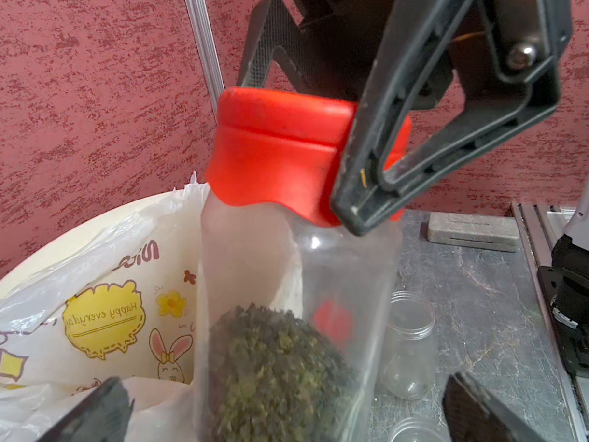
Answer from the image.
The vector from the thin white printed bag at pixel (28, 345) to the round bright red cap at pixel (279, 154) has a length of 27.3 cm.
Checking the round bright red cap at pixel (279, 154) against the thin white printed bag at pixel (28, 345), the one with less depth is the round bright red cap.
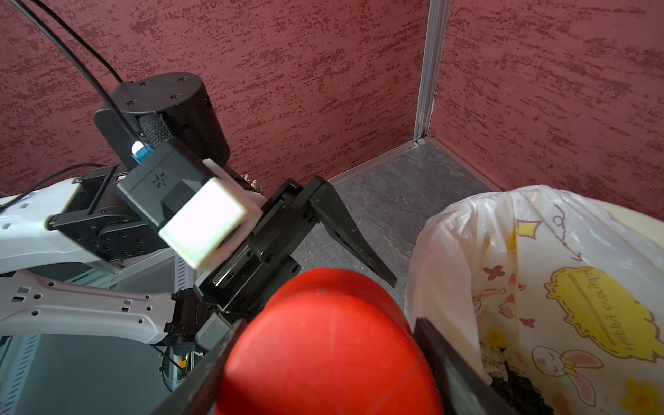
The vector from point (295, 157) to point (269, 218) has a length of 52.7 cm.
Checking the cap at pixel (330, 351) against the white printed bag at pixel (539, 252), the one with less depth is the cap.
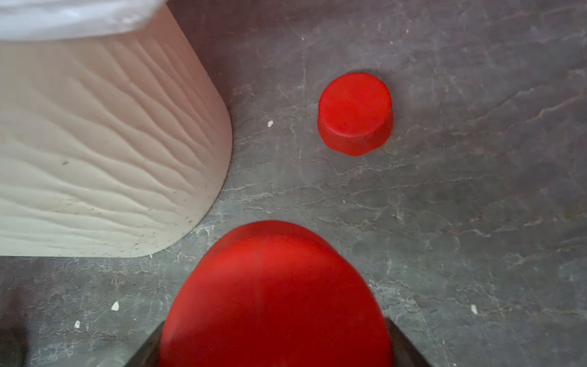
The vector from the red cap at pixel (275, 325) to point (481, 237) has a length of 22.3 cm.
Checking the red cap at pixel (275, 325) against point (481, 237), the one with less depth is the red cap at pixel (275, 325).
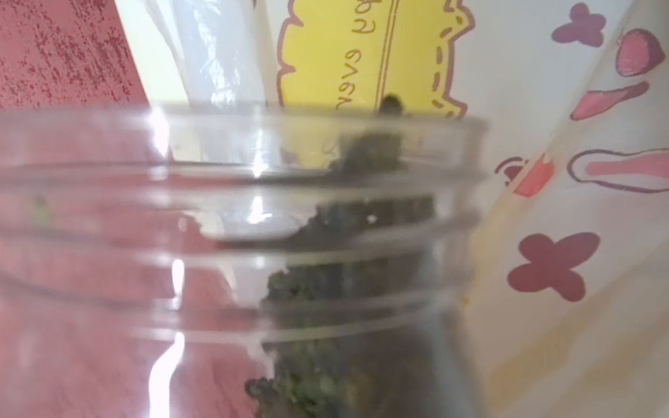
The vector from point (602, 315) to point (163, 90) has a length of 16.6 cm.
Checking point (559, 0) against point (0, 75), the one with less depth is point (559, 0).
